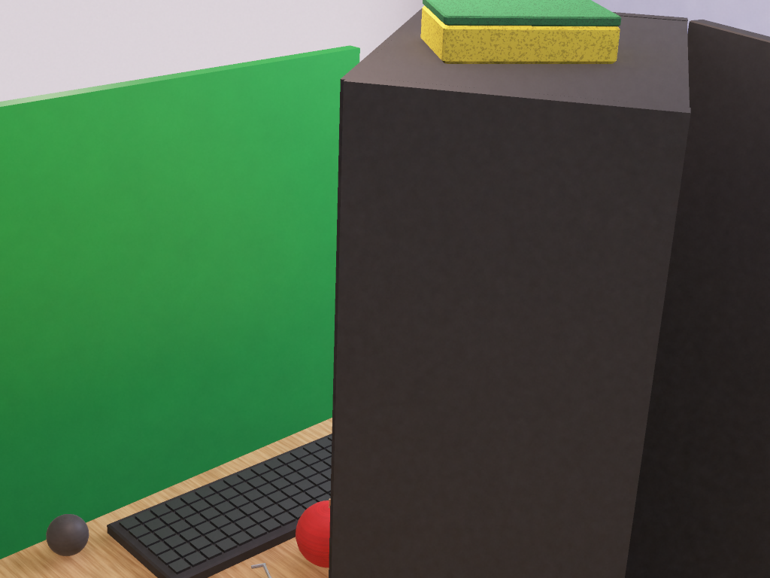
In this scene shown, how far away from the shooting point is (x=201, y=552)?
122.8 cm

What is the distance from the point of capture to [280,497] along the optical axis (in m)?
1.323

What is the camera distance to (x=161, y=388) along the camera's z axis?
1.572 metres

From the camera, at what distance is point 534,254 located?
70.5 centimetres

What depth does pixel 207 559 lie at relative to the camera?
1221mm

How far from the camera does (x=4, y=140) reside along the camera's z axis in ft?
4.280

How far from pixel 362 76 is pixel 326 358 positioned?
43.30 inches

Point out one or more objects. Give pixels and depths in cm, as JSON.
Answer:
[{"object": "keyboard", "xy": [228, 515], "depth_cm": 128.8}]

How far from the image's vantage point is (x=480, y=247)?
28.00 inches

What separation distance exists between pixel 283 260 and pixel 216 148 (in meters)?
0.211

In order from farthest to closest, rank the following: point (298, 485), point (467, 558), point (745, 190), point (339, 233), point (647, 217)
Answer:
point (298, 485)
point (745, 190)
point (467, 558)
point (339, 233)
point (647, 217)

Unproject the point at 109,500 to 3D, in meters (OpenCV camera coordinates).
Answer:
(-0.360, 0.277, 1.570)

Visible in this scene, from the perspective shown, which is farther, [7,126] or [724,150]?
[7,126]

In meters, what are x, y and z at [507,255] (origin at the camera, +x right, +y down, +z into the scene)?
(0.073, -0.020, 0.709)

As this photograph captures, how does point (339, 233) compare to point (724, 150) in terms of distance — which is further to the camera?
point (724, 150)

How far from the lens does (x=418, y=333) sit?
0.742 metres

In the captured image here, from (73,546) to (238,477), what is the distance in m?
0.210

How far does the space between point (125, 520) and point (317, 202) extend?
0.566 meters
